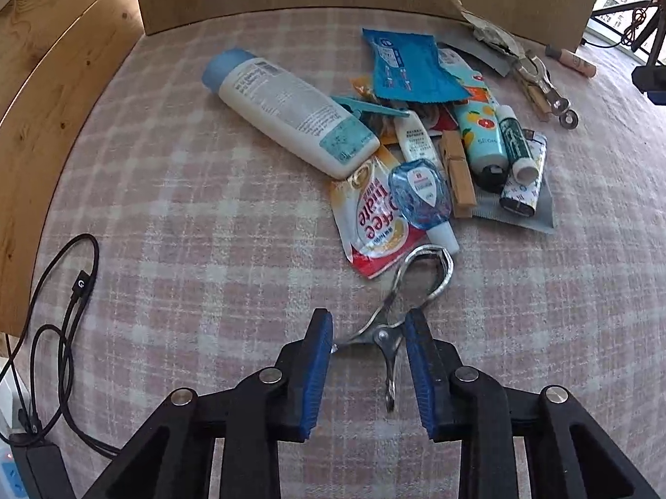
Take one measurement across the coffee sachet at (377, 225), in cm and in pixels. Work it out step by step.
True span ≈ 6.2 cm
Opposite edges: (357, 170), (392, 264)
Apparent span = √((392 − 357)² + (264 − 170)²) = 100 px
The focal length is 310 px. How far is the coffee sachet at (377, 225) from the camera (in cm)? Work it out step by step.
Depth = focal length × true span ÷ apparent span = 310 × 6.2 ÷ 100 = 19.2 cm
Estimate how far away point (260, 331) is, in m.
0.160
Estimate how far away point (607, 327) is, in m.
0.171
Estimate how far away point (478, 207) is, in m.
0.185
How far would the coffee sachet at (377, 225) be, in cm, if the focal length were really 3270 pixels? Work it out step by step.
Depth = focal length × true span ÷ apparent span = 3270 × 6.2 ÷ 100 = 202.7 cm
